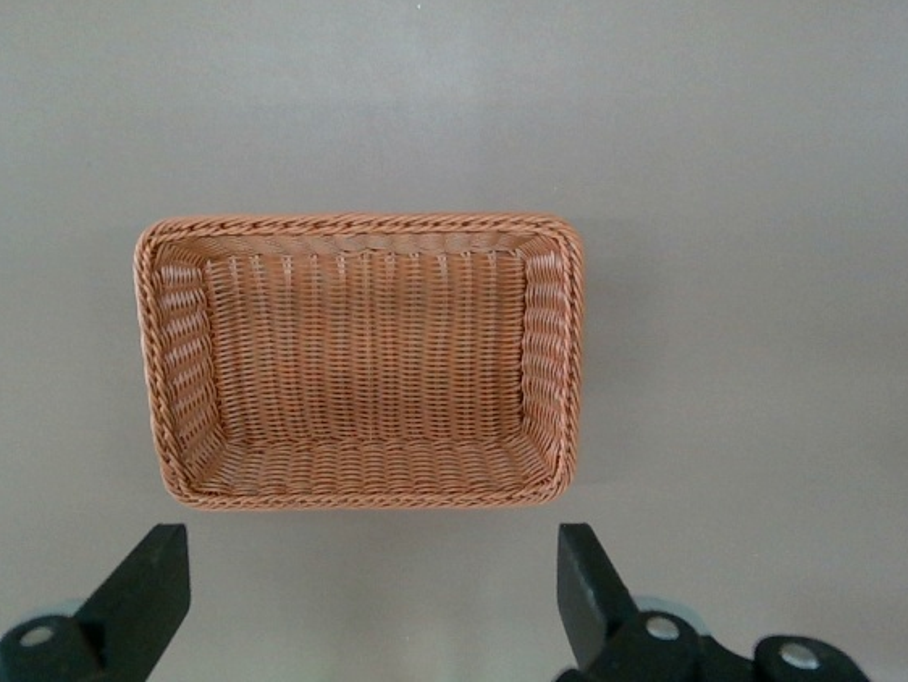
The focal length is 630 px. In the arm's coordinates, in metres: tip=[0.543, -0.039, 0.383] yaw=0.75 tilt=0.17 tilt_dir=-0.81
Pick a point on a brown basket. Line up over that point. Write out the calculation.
Brown basket: at (183, 377)
Where the gripper would land: (399, 262)
Offset right in the picture ≈ -0.180 m
Offset up in the picture ≈ -0.085 m
Picture right, in the arm's axes = (cos(yaw), sin(yaw)) = (cos(0.75), sin(0.75)) = (0.732, 0.682)
Picture up, in the arm's axes = (-sin(yaw), cos(yaw)) = (-0.682, 0.732)
Move = offset right × picture right + offset up × picture up = -0.180 × (0.732, 0.682) + (-0.085) × (-0.682, 0.732) = (-0.074, -0.185) m
Goal = tip + move = (0.543, -0.039) + (-0.074, -0.185) = (0.469, -0.224) m
Length of the move = √((-0.074)² + (-0.185)²) = 0.199 m
Lined up to begin with (within 0.02 m)? 0.199 ≥ 0.02, so no
